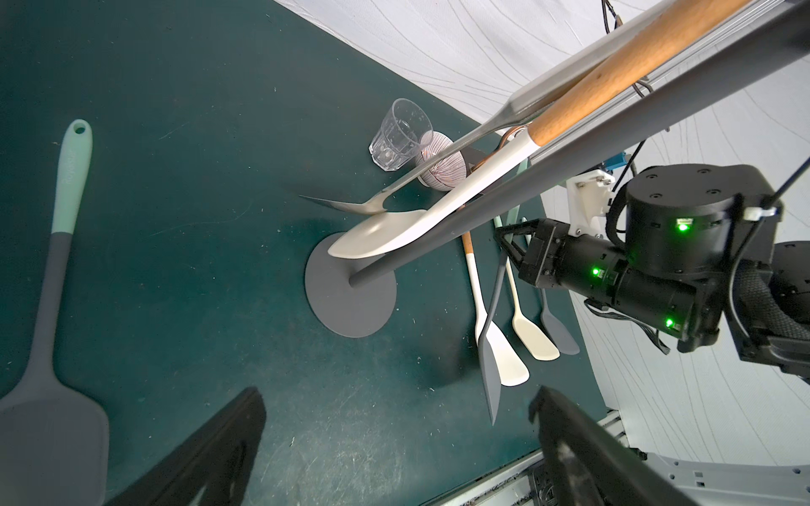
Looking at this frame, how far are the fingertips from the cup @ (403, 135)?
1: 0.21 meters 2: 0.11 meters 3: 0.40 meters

3: 0.40 meters

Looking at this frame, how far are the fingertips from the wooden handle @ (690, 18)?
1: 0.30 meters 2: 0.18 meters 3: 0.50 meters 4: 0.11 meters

2: 0.18 meters

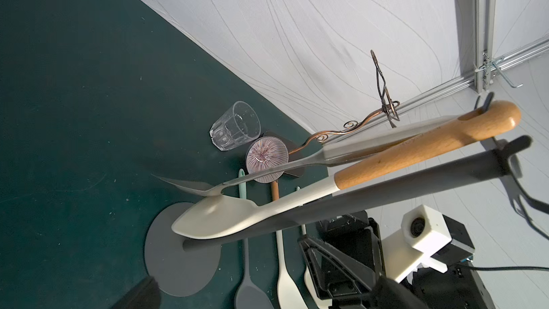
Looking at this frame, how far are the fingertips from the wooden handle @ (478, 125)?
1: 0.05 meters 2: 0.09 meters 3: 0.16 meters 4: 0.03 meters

3: 0.16 meters

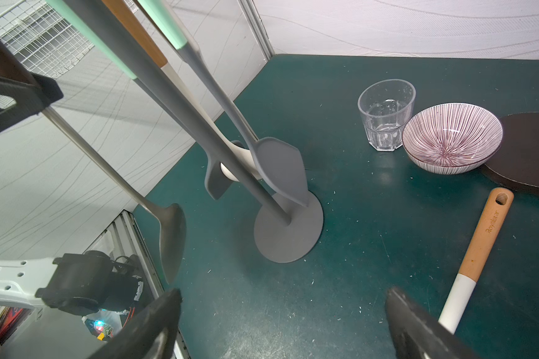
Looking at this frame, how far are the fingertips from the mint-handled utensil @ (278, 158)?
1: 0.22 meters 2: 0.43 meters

1: 0.22 meters

